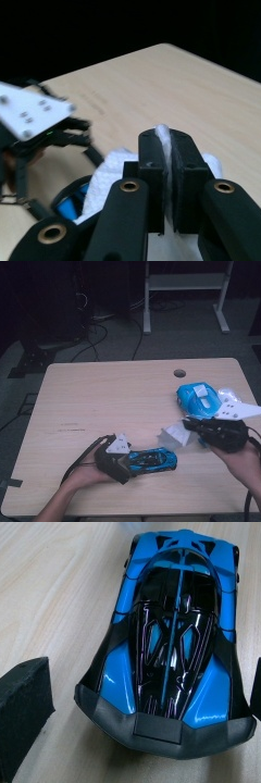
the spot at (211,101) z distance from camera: 477 mm
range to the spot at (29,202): 257 mm
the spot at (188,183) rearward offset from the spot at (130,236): 22 mm
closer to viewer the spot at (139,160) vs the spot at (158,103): the spot at (139,160)
